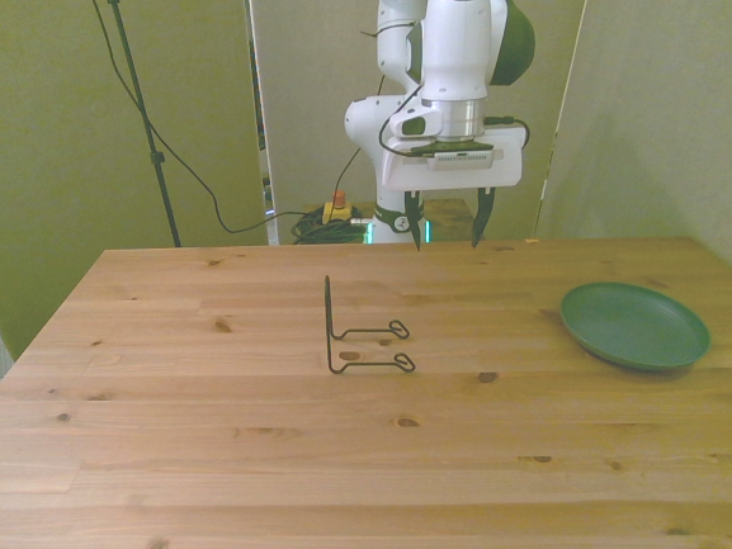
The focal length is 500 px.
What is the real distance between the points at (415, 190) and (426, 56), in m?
0.180
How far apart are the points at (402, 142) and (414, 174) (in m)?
0.051
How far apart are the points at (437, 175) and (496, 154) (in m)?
0.086
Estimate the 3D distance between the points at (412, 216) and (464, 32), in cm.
25.2
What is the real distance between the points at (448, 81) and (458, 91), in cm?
1.8
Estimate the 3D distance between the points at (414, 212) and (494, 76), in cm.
22.2
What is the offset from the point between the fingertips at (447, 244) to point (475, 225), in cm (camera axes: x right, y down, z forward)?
3.7, -2.7, -2.1
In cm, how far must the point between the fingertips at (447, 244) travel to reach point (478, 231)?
5.1
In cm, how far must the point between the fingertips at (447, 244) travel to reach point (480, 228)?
5.5
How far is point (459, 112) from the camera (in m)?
0.641
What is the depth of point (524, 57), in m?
0.691
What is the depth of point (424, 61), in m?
0.647
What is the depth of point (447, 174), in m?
0.705
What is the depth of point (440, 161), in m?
0.700
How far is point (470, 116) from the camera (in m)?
0.645
